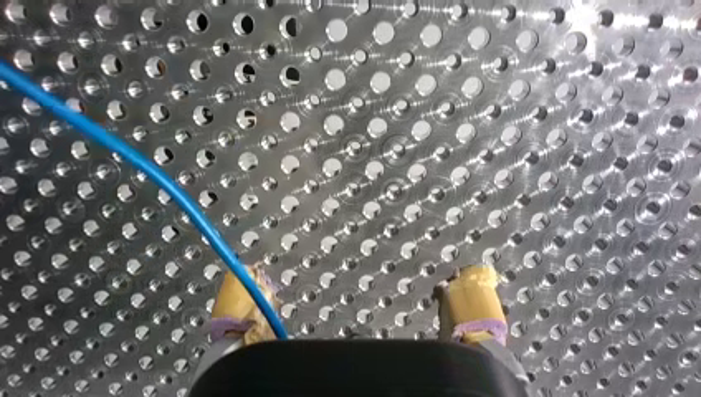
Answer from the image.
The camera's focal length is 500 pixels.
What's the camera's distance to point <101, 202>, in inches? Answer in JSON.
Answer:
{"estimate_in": 9.7}
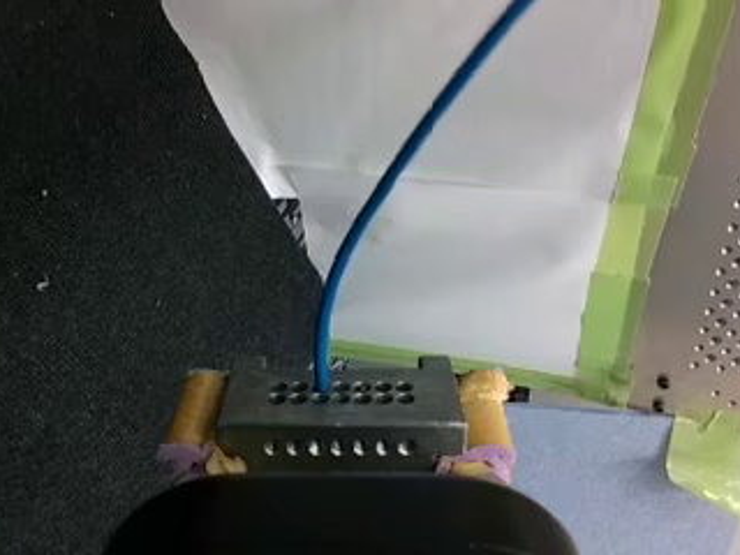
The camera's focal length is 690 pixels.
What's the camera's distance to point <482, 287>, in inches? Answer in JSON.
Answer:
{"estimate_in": 24.1}
